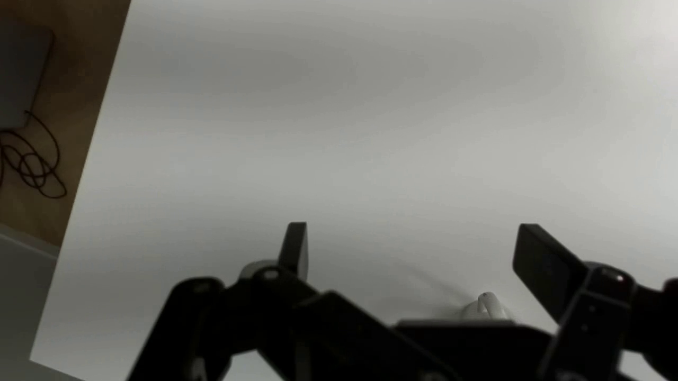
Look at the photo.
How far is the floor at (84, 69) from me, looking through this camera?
It's about 124 cm away.
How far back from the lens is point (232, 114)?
50 cm from the camera.
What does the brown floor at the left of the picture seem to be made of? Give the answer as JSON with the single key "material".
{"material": "wood"}
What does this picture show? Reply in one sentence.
A black robotic gripper with its two fingers open is over a mostly bare white surface, with a small white object partly hidden behind the gripper and a dark cable on the brown floor at the left.
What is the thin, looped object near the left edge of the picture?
A dark cable
